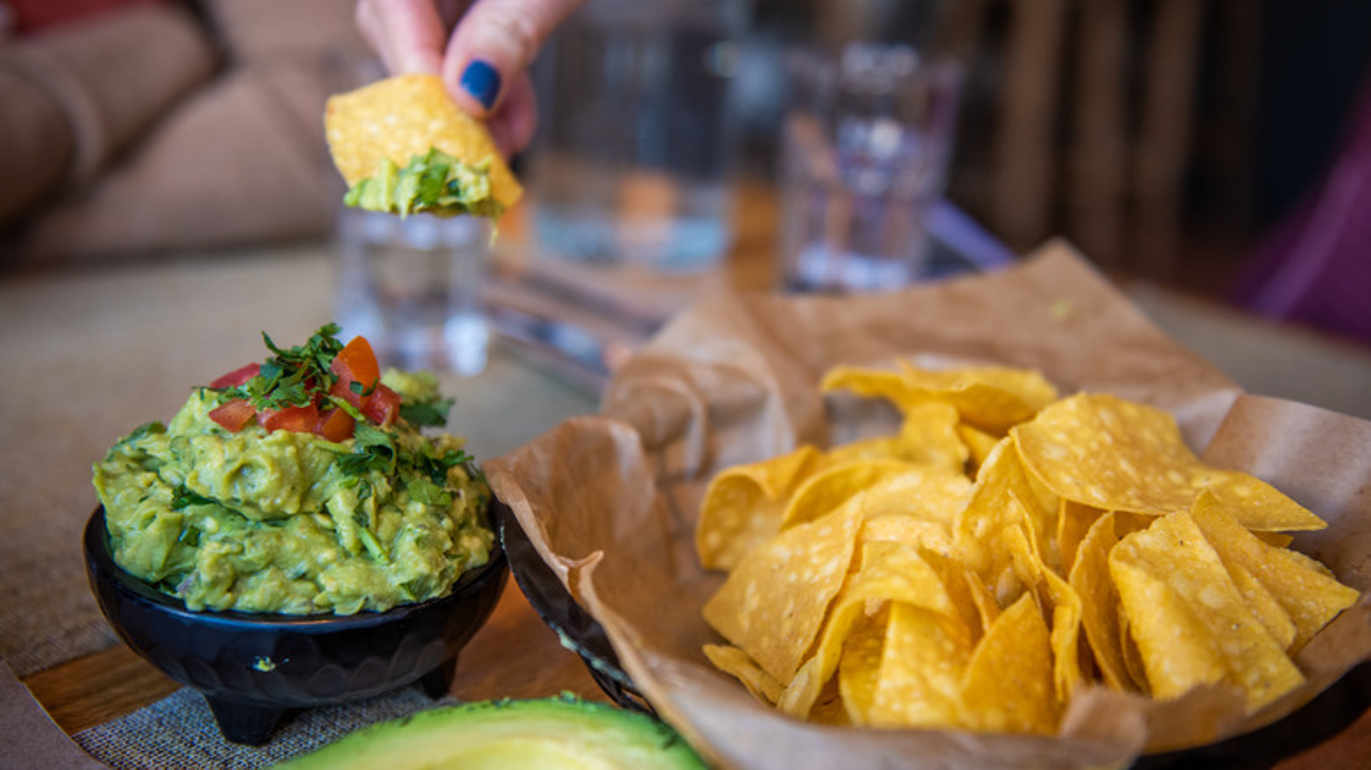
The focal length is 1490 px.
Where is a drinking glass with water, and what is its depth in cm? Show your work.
Pixel: (863, 166)
Opposite edges: (835, 290), (890, 46)
Size in the image = √((890 − 835)² + (290 − 46)²) = 250 px
Real size ≈ 13.1 cm
Depth = focal length × real size / size in the image = 1490 × 13.1 / 250 = 78.1 cm
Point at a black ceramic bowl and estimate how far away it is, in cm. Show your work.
Pixel: (289, 644)
Opposite edges: (120, 637), (461, 647)
Size in the image = √((461 − 120)² + (647 − 637)²) = 341 px
Real size ≈ 8.3 cm
Depth = focal length × real size / size in the image = 1490 × 8.3 / 341 = 36.3 cm
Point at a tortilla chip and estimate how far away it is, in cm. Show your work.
Pixel: (1141, 464)
Opposite edges: (1018, 426), (1324, 524)
Size in the image = √((1324 − 1018)² + (524 − 426)²) = 321 px
Real size ≈ 9.4 cm
Depth = focal length × real size / size in the image = 1490 × 9.4 / 321 = 43.6 cm
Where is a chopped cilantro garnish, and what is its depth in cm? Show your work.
Pixel: (292, 373)
Opposite edges: (231, 398), (341, 343)
Size in the image = √((341 − 231)² + (398 − 343)²) = 123 px
Real size ≈ 3.2 cm
Depth = focal length × real size / size in the image = 1490 × 3.2 / 123 = 38.8 cm
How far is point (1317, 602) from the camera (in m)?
0.387
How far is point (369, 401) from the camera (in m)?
0.393
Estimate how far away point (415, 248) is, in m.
0.661
